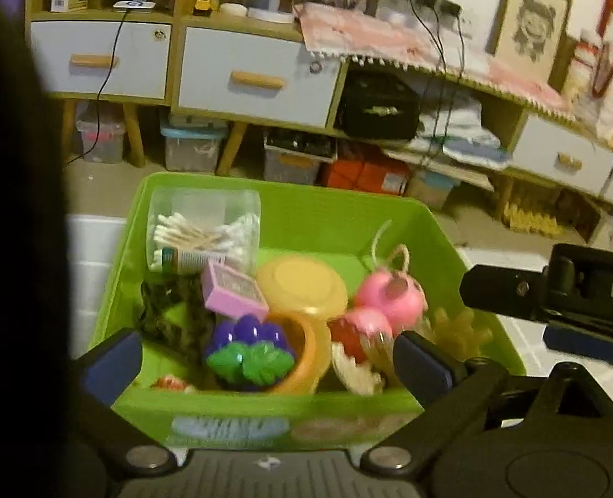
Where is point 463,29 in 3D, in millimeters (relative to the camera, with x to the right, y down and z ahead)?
(499, -668, 1082)

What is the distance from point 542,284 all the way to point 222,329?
152 millimetres

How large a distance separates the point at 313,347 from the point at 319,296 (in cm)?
7.0

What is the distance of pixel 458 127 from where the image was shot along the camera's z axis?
1.014m

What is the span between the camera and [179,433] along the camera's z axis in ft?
0.635

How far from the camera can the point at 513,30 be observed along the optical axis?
1076 millimetres

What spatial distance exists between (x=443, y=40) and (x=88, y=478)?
117.2 cm

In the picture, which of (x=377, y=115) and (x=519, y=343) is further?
(x=377, y=115)

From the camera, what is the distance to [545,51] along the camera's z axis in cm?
111.6

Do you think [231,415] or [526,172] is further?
[526,172]

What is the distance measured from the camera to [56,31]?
0.719 meters

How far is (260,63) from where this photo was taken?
85.4cm

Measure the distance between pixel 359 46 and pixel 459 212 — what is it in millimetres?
616

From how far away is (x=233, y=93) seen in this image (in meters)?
0.891

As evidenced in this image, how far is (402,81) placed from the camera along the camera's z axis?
3.267ft

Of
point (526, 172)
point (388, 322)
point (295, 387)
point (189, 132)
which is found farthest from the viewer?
point (526, 172)

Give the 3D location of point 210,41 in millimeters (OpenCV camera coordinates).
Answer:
(-202, -455, 807)

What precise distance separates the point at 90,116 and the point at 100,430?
105.0cm

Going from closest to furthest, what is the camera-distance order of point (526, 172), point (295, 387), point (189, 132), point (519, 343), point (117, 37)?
point (295, 387) → point (519, 343) → point (117, 37) → point (189, 132) → point (526, 172)

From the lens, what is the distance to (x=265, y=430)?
20.1 centimetres

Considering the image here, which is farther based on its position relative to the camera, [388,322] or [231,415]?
[388,322]

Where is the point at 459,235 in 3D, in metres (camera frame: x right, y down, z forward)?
(0.435, -0.036, 1.116)

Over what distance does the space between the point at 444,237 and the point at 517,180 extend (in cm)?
111.0
